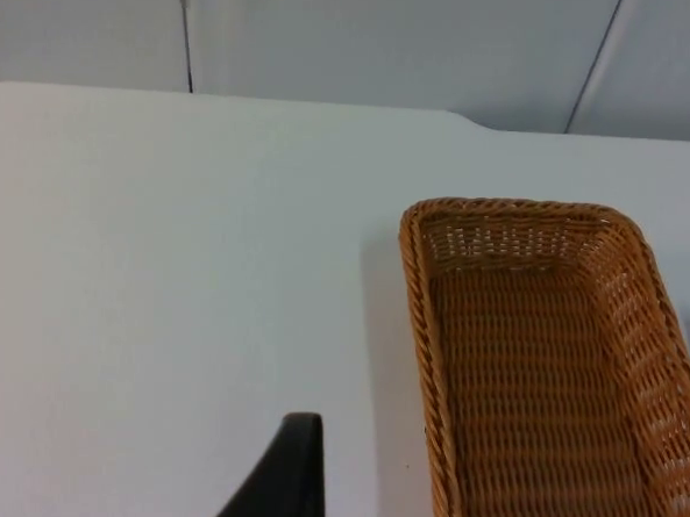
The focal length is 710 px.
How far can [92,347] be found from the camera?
19.98 inches

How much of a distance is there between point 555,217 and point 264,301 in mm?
239

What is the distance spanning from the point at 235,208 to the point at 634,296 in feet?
1.073

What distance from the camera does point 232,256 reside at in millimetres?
578

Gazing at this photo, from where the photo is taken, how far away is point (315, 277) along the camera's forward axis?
1.883 feet

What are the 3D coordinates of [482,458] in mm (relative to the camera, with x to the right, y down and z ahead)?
(90, 132, 470)

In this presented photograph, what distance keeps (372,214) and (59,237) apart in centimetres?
25.9

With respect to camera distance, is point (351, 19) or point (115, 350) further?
point (351, 19)

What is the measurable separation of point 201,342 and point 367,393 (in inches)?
4.96

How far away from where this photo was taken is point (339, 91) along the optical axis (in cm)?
71.9

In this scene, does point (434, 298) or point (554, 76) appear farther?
point (554, 76)

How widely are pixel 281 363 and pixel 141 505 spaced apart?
134mm

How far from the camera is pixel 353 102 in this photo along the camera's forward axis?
2.400 feet

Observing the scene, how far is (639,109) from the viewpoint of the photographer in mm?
758

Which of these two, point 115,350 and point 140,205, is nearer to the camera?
point 115,350

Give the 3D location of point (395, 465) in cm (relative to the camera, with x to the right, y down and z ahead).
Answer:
(3.3, 13.8, 47.6)

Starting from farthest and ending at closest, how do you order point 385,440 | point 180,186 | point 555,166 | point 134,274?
point 555,166 > point 180,186 > point 134,274 > point 385,440

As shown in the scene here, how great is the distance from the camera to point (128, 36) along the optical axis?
2.168 feet

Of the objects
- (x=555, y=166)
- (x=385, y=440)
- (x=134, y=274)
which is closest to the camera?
(x=385, y=440)

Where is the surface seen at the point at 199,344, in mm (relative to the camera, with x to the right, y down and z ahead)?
(-106, 63, 519)

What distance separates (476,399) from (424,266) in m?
0.100

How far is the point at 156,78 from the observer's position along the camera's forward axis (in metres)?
0.698

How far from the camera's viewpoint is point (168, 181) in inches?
24.66
